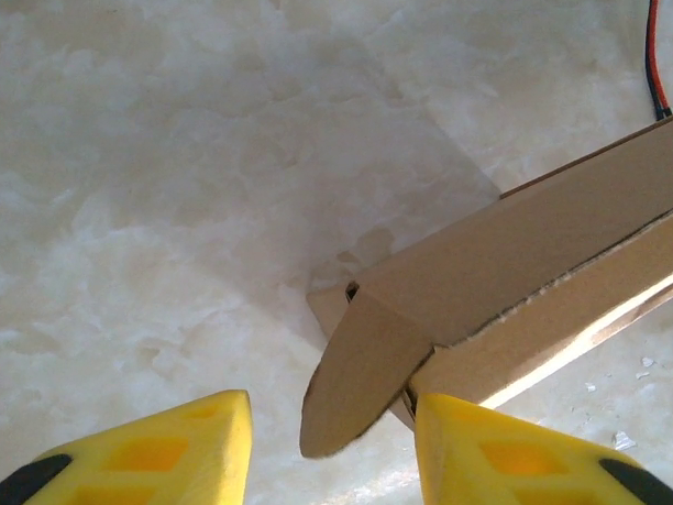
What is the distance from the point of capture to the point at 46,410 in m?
0.24

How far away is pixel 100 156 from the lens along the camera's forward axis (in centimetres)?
26.2

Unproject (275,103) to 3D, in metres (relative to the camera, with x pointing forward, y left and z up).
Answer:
(0.282, 0.040, 0.097)

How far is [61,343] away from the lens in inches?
9.78

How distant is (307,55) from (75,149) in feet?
0.52

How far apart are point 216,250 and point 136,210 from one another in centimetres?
5.4

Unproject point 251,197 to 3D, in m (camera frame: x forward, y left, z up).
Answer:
(0.274, 0.054, 0.035)

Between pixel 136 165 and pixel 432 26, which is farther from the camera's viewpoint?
pixel 432 26

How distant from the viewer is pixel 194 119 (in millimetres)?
273

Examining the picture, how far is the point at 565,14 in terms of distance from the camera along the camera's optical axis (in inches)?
12.64

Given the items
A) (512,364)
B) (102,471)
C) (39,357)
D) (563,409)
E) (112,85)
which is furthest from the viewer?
(563,409)

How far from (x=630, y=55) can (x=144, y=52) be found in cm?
34.8

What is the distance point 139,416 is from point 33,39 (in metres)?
0.24

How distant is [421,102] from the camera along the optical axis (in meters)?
0.30

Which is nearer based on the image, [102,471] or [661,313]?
[102,471]

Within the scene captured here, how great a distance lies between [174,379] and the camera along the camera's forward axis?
0.26m

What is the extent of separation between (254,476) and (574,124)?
0.32 m

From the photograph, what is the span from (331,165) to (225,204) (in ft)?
0.24

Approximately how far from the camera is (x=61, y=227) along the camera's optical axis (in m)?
0.26

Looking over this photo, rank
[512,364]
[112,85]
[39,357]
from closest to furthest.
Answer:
[512,364] → [39,357] → [112,85]

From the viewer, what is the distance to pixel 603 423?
0.959 ft

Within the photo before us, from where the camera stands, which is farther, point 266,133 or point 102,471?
point 266,133

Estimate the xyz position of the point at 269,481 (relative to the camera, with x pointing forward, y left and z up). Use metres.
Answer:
(0.257, 0.040, -0.138)
